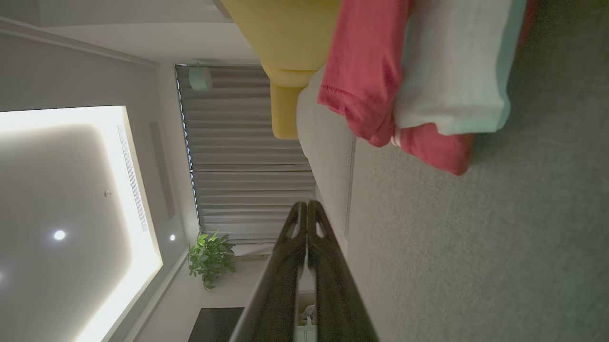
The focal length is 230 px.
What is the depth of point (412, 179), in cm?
20.3
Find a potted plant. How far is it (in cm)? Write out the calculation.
Pixel: (210, 253)
Edges: (190, 274), (230, 243)
Size in pixels = √((230 - 190)² + (274 - 243)²) = 51 px
True size ≈ 72.4 cm
Depth = focal length × true size / size in pixels = 230 × 72.4 / 51 = 326.5 cm
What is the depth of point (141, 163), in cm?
297.3
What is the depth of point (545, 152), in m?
0.10
